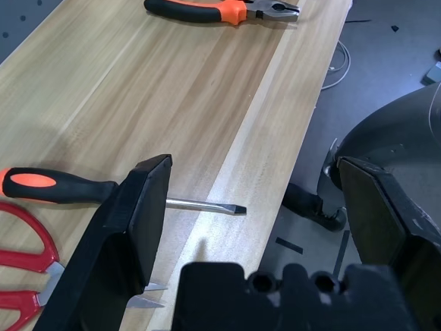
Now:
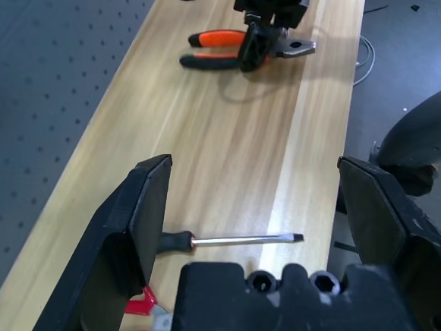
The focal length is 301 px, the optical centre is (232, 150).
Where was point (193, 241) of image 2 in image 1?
hidden
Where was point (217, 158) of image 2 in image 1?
[167, 109]
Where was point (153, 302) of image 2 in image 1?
[53, 259]
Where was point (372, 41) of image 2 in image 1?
[349, 49]
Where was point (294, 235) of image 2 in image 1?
[237, 207]
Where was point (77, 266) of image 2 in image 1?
on the gripper
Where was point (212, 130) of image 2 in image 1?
[168, 78]
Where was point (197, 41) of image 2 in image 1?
out of view
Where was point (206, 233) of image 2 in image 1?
hidden
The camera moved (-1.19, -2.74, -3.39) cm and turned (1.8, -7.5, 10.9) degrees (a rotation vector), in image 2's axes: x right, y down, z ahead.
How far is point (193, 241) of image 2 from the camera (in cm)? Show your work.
Same point in image 1: hidden, so can't triangulate
Depth ~ 26.7 cm
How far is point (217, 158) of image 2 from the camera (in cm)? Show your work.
Same point in image 1: (167, 109)
Lens distortion: small
With the camera's turn undone = (167, 109) rotated by (-1.8, 7.5, -10.9) degrees = (202, 128)
Disparity in y = 128 - 158 = -30 px
Pixels from centre = 128 - 150 = -22 px
Depth = (focal length * move down - pixels from centre * move ahead) / disparity = (301 * (-2.74) - (-22) * (-3.39)) / (-30) = (-824.74 - 74.58) / (-30) = -899.32 / (-30) = 30.0 cm
